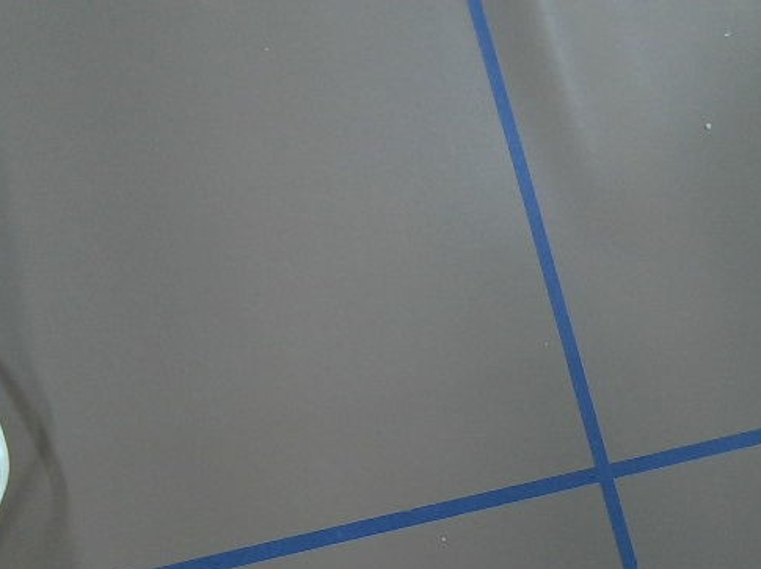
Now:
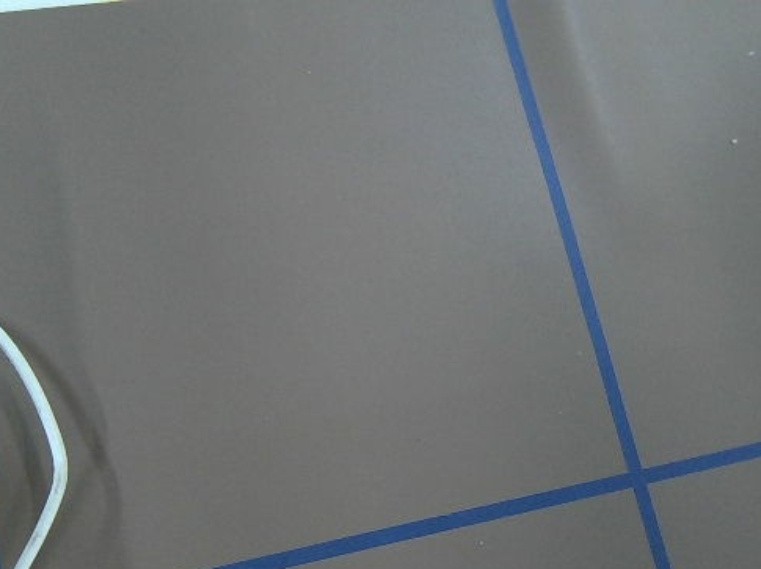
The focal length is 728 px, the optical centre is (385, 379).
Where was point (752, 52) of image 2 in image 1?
[728, 33]
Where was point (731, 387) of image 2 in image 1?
[702, 379]
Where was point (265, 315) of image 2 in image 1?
[220, 304]
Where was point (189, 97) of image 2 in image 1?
[141, 75]
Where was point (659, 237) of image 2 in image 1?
[630, 224]
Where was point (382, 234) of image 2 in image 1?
[343, 220]
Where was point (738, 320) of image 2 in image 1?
[709, 310]
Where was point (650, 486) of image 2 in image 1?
[617, 481]
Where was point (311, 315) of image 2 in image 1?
[268, 304]
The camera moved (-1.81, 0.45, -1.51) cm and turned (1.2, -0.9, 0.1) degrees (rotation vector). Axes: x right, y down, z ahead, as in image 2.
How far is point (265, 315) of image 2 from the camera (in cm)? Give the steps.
In image 1: (220, 304)
Lens distortion: small
Corrected for the turn = (220, 304) rotated by (-1.2, 0.9, -0.1) degrees = (232, 320)
Parallax in x = 232 - 265 = -33 px
Pixels from centre = 232 - 385 = -153 px
Depth = (focal length * move right - pixels from centre * move ahead) / parallax = (728 * (-1.81) - (-153) * (-1.51)) / (-33) = (-1317.68 - 231.03) / (-33) = -1548.71 / (-33) = 46.9 cm
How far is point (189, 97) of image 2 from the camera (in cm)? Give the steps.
In image 1: (141, 75)
Lens distortion: small
Corrected for the turn = (141, 75) rotated by (-1.2, 0.9, -0.1) degrees = (155, 95)
Parallax in x = 155 - 189 = -34 px
Pixels from centre = 155 - 385 = -230 px
Depth = (focal length * move right - pixels from centre * move ahead) / parallax = (728 * (-1.81) - (-230) * (-1.51)) / (-34) = (-1317.68 - 347.3) / (-34) = -1664.98 / (-34) = 49.0 cm
